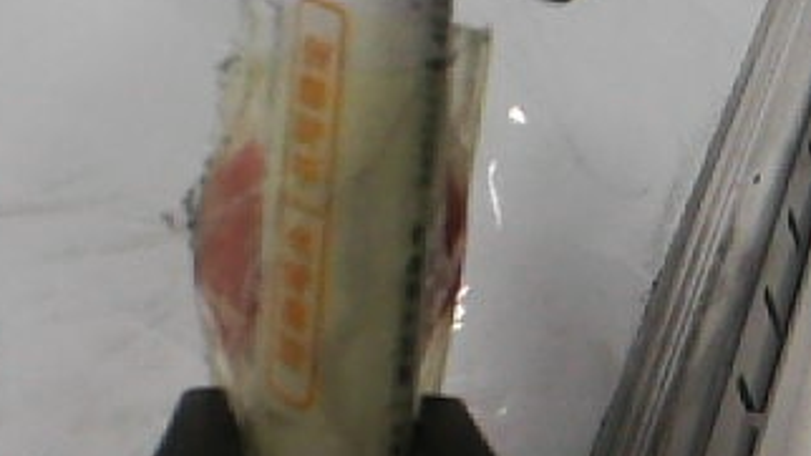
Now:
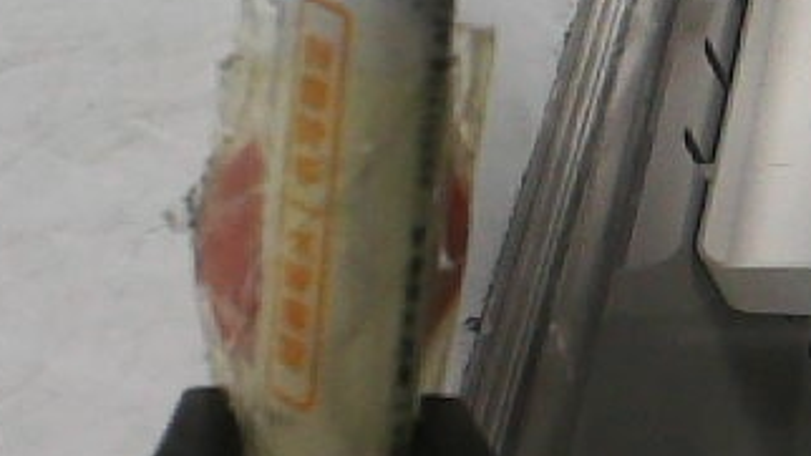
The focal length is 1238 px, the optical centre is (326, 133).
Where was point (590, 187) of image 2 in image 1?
[667, 442]
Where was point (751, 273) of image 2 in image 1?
out of view
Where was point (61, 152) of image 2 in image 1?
[174, 337]
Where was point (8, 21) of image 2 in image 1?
[140, 204]
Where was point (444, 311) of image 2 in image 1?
on the gripper
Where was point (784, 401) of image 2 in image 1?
out of view
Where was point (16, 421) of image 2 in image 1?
out of view
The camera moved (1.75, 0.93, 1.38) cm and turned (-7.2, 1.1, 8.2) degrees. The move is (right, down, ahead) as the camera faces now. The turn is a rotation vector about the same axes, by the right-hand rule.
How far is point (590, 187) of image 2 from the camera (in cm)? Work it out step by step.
In image 1: (667, 442)
Lens distortion: small
With the camera's turn undone = (667, 442) rotated by (7.2, -1.1, -8.2) degrees = (663, 232)
Shift in x = 663 − 590 = 73 px
Pixels from centre = 663 − 326 = 337 px
Depth = (focal length × move right − pixels from centre × move ahead) / shift = (1238 × 1.75 − 337 × 1.38) / 73 = (2166.5 − 465.06) / 73 = 1701.44 / 73 = 23.3 cm
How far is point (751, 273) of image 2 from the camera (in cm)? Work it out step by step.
In image 1: out of view, so can't triangulate
Depth by eye ≈ 39.0 cm
